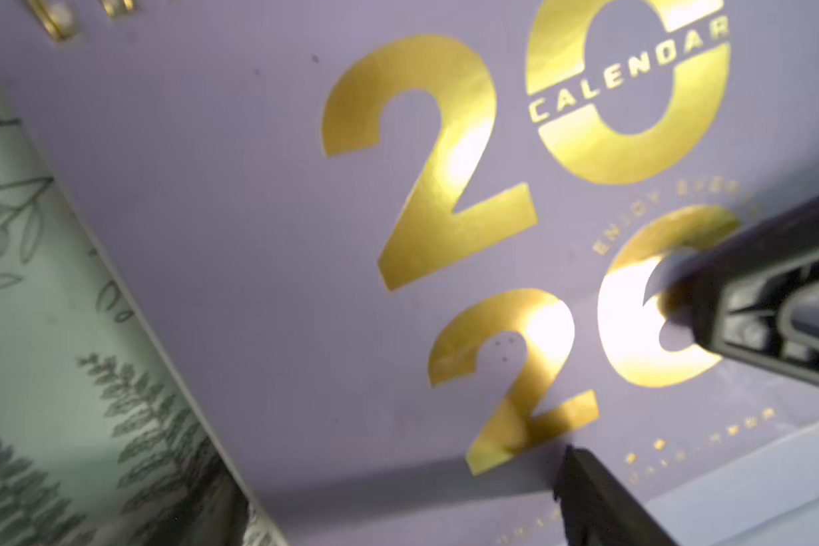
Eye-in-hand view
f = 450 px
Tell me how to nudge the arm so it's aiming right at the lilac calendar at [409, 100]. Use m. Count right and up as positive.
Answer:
0.001, 0.073
